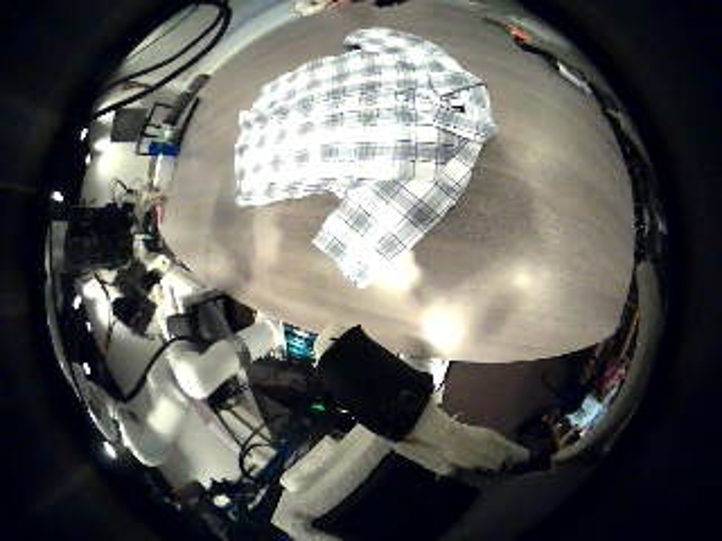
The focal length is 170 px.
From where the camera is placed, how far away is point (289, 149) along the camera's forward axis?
286 mm

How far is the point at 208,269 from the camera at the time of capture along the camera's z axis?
1.531ft

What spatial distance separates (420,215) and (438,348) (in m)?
0.221

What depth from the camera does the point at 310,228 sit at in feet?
0.995

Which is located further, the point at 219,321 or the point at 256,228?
the point at 219,321

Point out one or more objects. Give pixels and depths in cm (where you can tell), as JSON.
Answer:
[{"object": "wooden table", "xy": [542, 204]}, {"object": "checked shirt", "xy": [373, 125], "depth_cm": 22.8}]

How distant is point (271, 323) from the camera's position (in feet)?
1.585

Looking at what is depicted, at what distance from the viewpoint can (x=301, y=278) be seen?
0.328 metres

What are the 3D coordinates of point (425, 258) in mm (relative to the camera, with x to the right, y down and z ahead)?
(105, -12, 245)

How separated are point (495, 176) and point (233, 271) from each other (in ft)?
1.983

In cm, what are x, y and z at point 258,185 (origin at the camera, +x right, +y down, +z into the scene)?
(-21.4, -17.7, 32.3)

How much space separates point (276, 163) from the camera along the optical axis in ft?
0.984

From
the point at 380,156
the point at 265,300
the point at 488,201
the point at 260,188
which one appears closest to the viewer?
the point at 488,201

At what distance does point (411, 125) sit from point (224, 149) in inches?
21.06

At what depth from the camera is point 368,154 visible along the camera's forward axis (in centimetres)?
23.9

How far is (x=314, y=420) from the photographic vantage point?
31.8 centimetres

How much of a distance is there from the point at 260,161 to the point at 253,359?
51.9cm

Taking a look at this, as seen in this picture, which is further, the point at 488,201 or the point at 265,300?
the point at 265,300
